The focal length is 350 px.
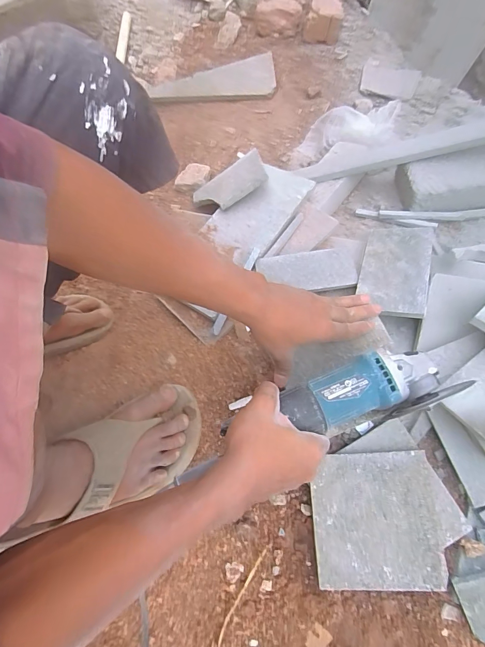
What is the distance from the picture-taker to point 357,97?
0.782m

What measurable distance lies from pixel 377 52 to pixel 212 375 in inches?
33.27

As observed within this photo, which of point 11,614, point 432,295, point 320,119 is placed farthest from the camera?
point 320,119

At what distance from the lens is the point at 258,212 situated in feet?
1.984

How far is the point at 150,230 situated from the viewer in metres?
0.296

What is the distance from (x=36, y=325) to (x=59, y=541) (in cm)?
20.2

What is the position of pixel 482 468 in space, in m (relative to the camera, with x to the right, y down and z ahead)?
(0.297, 0.179, 0.438)

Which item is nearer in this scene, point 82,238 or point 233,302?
point 82,238

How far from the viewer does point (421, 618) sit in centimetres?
42.4

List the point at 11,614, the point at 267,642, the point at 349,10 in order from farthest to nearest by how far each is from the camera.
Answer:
the point at 349,10 > the point at 267,642 > the point at 11,614

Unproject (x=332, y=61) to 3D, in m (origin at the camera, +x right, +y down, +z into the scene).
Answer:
(0.211, -0.611, 0.827)

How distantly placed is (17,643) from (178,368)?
33.7 centimetres

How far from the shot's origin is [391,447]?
1.527 ft

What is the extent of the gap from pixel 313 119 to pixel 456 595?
85.8cm

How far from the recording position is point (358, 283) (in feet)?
1.756

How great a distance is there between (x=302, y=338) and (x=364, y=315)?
102 millimetres

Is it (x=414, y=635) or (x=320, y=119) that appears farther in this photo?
(x=320, y=119)

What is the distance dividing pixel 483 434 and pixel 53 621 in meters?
0.456

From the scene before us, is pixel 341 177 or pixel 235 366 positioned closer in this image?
pixel 235 366

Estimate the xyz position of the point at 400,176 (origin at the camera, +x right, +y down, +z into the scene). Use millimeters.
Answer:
(273, -254, 610)

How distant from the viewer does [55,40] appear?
27.9cm

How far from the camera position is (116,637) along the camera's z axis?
0.421m

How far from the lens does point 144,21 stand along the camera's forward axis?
0.898m
